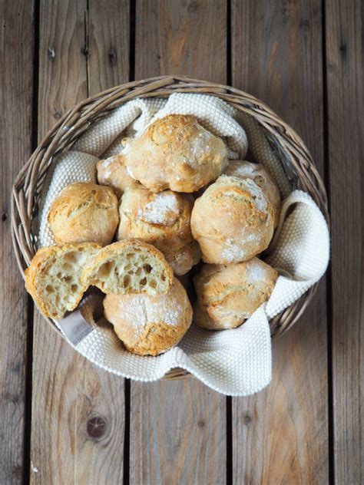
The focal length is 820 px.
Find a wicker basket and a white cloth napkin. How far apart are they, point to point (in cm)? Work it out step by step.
Wicker basket: pixel (150, 90), depth ≈ 86.2 cm
White cloth napkin: pixel (287, 252), depth ≈ 86.7 cm
Difference across the image ≈ 22.3 cm
Depth difference = 86.7 − 86.2 = 0.5 cm
Total distance = √(difference across the image² + depth difference²) = √(22.3² + 0.5²) = 22.3 cm
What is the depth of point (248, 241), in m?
0.81
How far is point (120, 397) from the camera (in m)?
0.95
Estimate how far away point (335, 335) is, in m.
0.96
